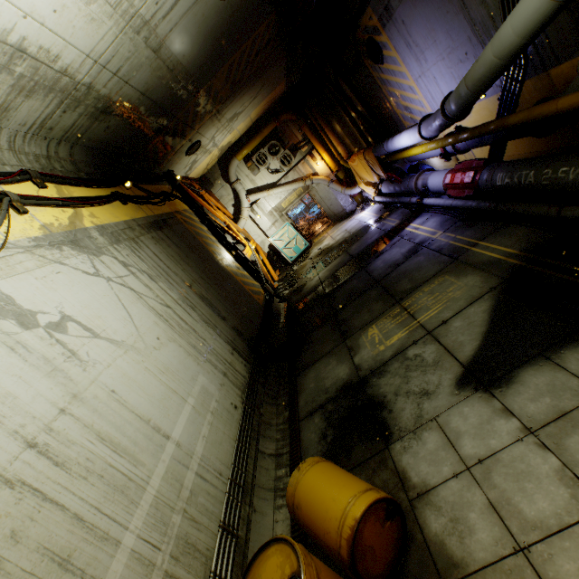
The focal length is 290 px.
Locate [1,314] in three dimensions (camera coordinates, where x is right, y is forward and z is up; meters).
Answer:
(-3.21, 3.22, -0.28)

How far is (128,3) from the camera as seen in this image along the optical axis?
14.9ft

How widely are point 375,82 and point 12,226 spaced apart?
1146 cm

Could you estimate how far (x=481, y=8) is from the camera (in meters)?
5.39

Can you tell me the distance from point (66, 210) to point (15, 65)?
6.91 feet

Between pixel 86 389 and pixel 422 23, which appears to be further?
pixel 422 23

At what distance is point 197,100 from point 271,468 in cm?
998

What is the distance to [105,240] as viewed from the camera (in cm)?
564

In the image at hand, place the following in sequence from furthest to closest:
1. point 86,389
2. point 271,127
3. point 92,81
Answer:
point 271,127 → point 92,81 → point 86,389

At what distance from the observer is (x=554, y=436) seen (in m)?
2.85

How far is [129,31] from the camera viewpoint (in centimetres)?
498

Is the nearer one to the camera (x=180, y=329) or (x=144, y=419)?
(x=144, y=419)

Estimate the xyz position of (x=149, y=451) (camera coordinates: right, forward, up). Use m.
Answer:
(-1.72, 3.57, -2.00)

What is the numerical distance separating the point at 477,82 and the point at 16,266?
7.62 meters

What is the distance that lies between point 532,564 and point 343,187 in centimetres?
1575

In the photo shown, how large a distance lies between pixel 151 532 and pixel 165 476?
1.88 ft

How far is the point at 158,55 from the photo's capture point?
6.00 m

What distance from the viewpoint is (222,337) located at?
268 inches

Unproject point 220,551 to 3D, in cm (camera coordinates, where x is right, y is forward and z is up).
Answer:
(-83, 345, -312)

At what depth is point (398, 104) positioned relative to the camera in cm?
1010

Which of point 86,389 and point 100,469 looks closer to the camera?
point 100,469

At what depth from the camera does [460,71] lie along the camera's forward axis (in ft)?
22.5

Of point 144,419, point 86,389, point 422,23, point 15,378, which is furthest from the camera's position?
point 422,23
